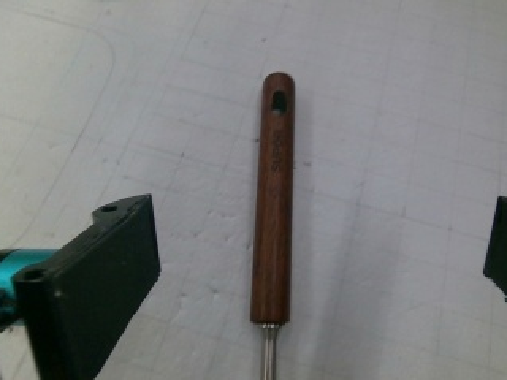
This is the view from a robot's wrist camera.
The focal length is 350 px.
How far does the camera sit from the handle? Approx. 15.2 centimeters.
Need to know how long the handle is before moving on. Approx. 12.7 centimeters.
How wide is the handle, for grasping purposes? Approx. 1.6 centimeters.
